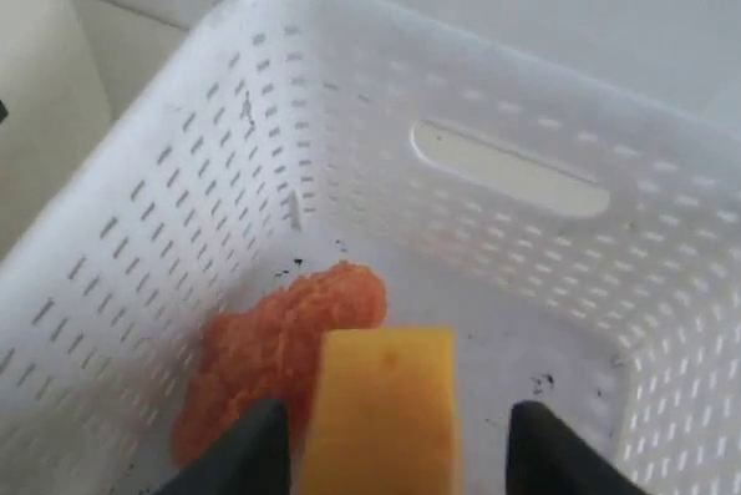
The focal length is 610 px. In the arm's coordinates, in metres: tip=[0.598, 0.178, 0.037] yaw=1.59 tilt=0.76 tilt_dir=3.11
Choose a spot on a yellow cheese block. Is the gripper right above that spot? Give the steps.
Yellow cheese block: at (380, 486)
Spot straight below the gripper: (403, 446)
Offset right in the picture ≈ -0.005 m
Offset up in the picture ≈ -0.008 m
Picture right, in the arm's axes = (cos(yaw), sin(yaw)) = (cos(1.59), sin(1.59)) = (-0.019, 1.000)
Picture up, in the arm's axes = (-sin(yaw), cos(yaw)) = (-1.000, -0.019)
Move = offset right × picture right + offset up × picture up = -0.005 × (-0.019, 1.000) + (-0.008) × (-1.000, -0.019) = (0.008, -0.005) m
New position = tip + move = (0.598, 0.178) + (0.008, -0.005) = (0.606, 0.173) m
Distance to move = √(0.008² + (-0.005)²) = 0.009 m
Lined up (within 0.02 m)? 0.009 < 0.02, so yes
